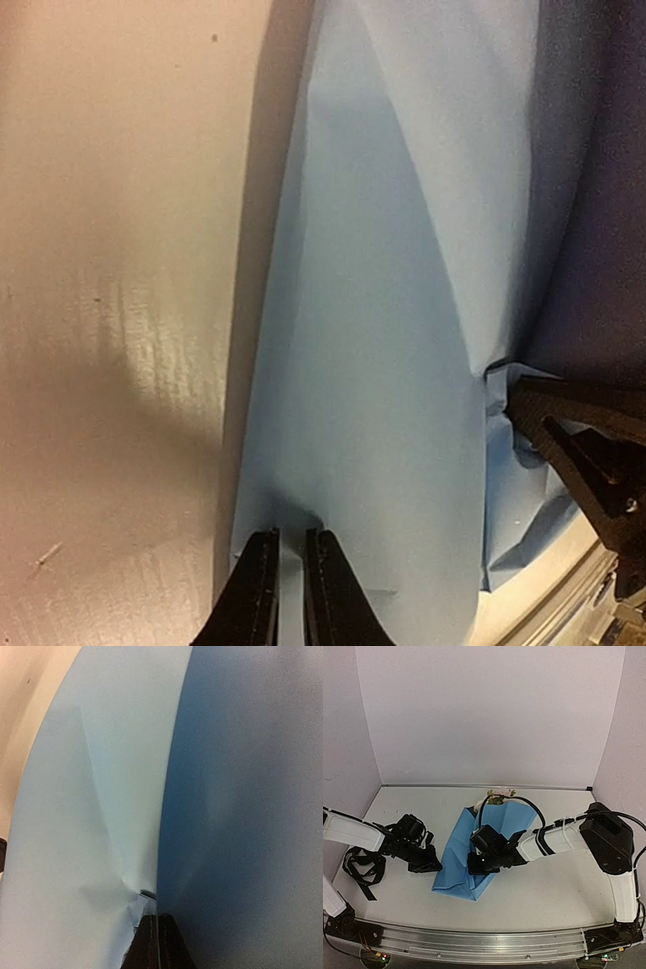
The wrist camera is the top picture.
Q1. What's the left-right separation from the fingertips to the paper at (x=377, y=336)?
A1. Right by 0.019m

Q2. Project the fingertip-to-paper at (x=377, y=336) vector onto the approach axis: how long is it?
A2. 0.038m

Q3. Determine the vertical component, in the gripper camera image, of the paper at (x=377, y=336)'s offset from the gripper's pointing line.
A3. Up by 0.033m

